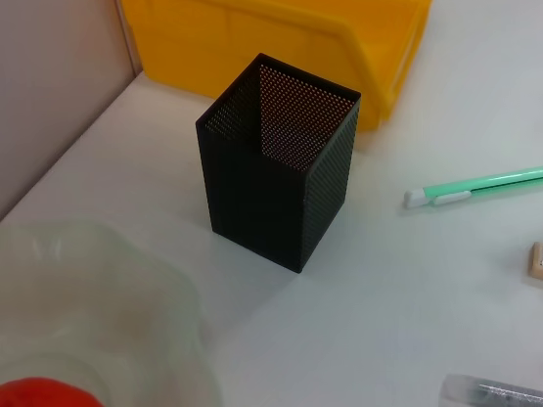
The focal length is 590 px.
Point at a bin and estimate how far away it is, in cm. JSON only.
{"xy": [275, 11], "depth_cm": 38.9}
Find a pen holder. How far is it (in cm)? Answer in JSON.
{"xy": [279, 173], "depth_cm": 32.5}
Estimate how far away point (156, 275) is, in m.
0.345
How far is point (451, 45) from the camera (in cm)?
55.4
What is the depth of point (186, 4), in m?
0.416
